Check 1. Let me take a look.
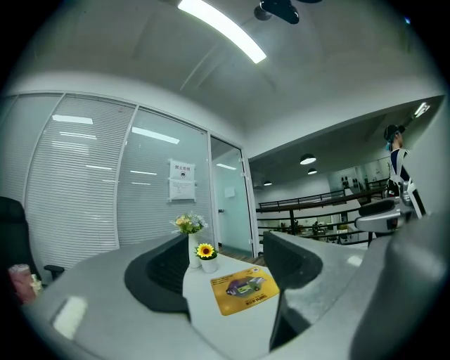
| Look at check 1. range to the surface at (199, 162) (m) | 1.4 |
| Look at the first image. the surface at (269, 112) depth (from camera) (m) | 2.0 |
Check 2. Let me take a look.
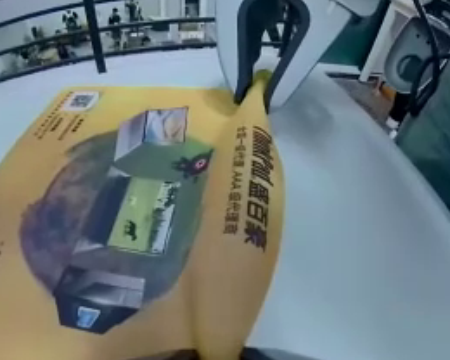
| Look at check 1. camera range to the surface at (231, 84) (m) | 1.8 |
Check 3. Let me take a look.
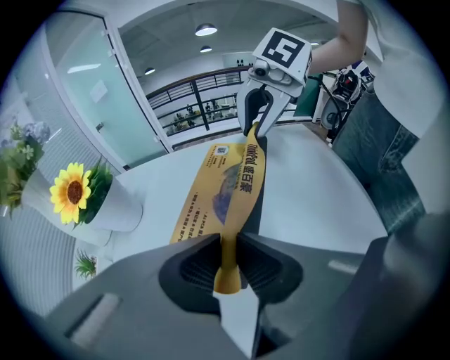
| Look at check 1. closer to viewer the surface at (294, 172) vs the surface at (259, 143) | surface at (259, 143) |
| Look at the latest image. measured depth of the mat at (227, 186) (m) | 0.2 |
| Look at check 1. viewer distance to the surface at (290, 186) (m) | 5.4 |
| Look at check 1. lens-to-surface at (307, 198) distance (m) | 4.8 |
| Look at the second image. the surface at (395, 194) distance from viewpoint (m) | 0.2 |
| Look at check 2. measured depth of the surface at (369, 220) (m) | 0.2 |
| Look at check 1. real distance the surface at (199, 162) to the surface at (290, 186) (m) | 5.6 |
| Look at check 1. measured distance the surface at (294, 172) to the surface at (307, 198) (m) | 1.5 |
